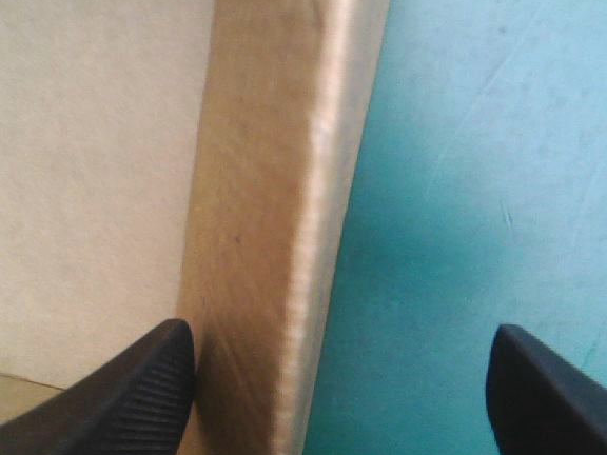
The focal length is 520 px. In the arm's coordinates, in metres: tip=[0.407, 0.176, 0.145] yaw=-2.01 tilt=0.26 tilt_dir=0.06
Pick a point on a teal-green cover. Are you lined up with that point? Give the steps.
Teal-green cover: at (513, 189)
Going straight down, the gripper lands at: (361, 291)
Offset right in the image ≈ 0.048 m
Offset up in the image ≈ 0.037 m
Image right, in the arm's axes = (cos(yaw), sin(yaw)) = (cos(-2.01), sin(-2.01)) = (-0.425, -0.905)
Image up, in the arm's axes = (-sin(yaw), cos(yaw)) = (0.905, -0.425)
Move = offset right × image right + offset up × image up = 0.048 × (-0.425, -0.905) + 0.037 × (0.905, -0.425) = (0.013, -0.059) m
Target = tip + move = (0.407, 0.176) + (0.013, -0.059) = (0.420, 0.117) m
Distance to move = √(0.013² + (-0.059)²) = 0.060 m
Lined up (within 0.02 m)? 0.060 ≥ 0.02, so no
